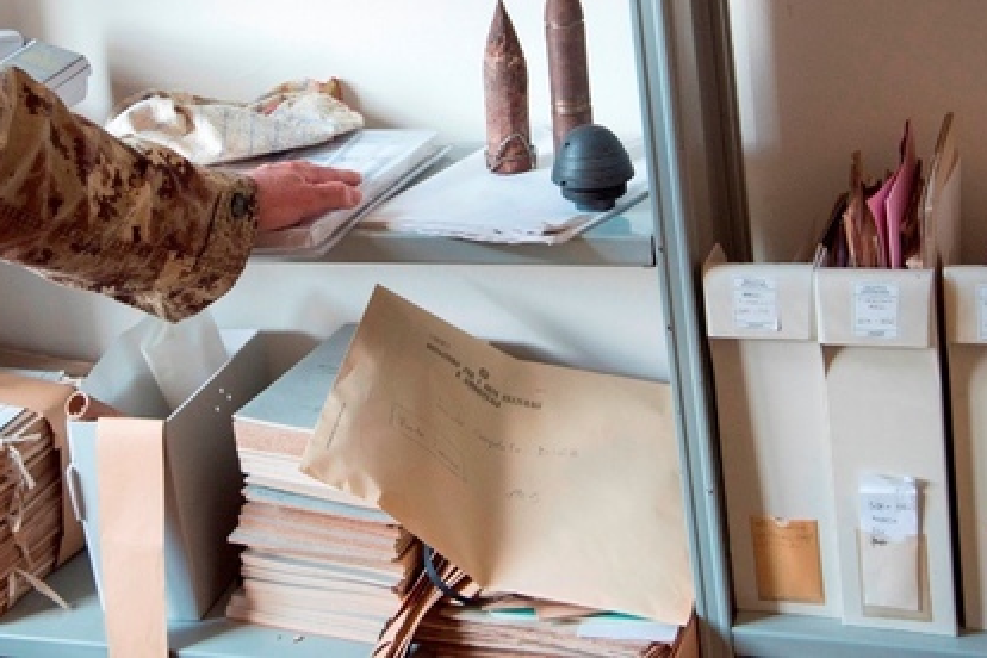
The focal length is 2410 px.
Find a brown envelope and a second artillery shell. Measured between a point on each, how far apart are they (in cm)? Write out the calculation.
Brown envelope: at (508, 463), depth ~ 237.1 cm
Second artillery shell: at (566, 60), depth ~ 228.4 cm
Gap in the image plane ~ 39.8 cm
Depth gap = 237.1 - 228.4 = 8.7 cm
Total distance = sqrt(gap in the image plane**2 + depth gap**2) = sqrt(39.8**2 + 8.7**2) = 40.7 cm
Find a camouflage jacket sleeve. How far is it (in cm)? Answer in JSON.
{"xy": [101, 199], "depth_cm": 206.2}
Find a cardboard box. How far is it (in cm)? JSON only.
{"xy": [890, 447], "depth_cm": 213.4}
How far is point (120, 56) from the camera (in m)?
2.710
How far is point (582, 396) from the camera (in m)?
2.444
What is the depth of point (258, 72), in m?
2.645
